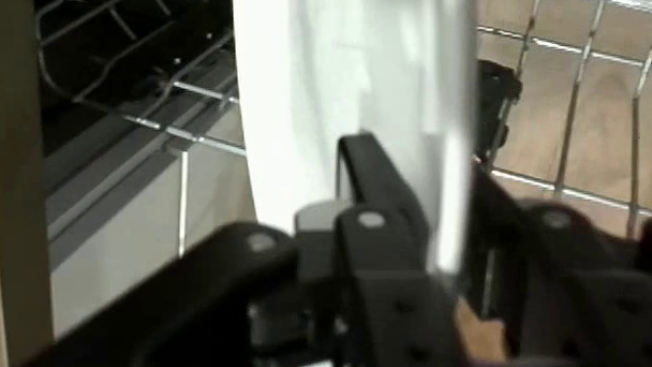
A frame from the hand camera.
1. From the camera's viewpoint, is point [599, 77] closer in than point [92, 335]?
A: Yes
B: No
B: No
2. From the camera's viewpoint, is point [8, 160] closer in than point [439, 365]?
A: No
B: Yes
A: No
3. What's the distance to point [260, 323] from the camera position?
A: 12.0 centimetres
B: 44.0 centimetres
C: 23.0 centimetres
D: 84.0 centimetres
A: 12.0 centimetres
4. Any idea how far point [190, 318] is from point [439, 365]?
A: 1.7 centimetres
B: 6.2 centimetres
C: 3.2 centimetres
C: 3.2 centimetres
5. Compute the norm of the vector from point [260, 323] to point [263, 265].
1.1 centimetres
6. What is the Euclidean distance between point [599, 77] and point [8, 160]?
A: 72.5 centimetres
B: 40.5 centimetres
C: 22.6 centimetres
B: 40.5 centimetres
7. the depth at point [263, 265]?
A: 11.5 centimetres
B: 20.2 centimetres
C: 62.2 centimetres
D: 35.5 centimetres
A: 11.5 centimetres
